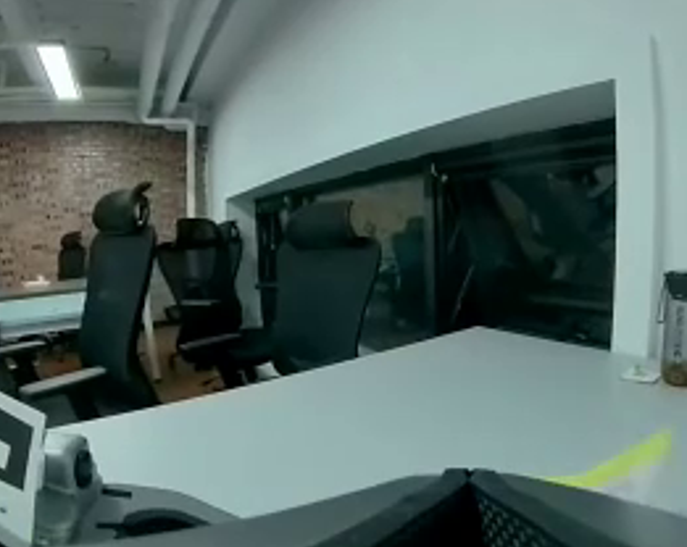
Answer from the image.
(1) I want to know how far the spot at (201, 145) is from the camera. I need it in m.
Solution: around 4.43 metres
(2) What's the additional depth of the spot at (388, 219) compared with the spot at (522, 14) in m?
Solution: around 1.13 metres
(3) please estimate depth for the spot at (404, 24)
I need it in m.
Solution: around 1.30 metres
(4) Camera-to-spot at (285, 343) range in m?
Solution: around 1.71 metres
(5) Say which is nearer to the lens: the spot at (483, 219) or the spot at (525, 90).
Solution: the spot at (525, 90)
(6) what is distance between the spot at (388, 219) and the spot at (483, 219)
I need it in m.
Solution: around 0.61 metres
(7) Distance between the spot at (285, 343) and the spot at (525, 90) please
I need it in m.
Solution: around 1.32 metres
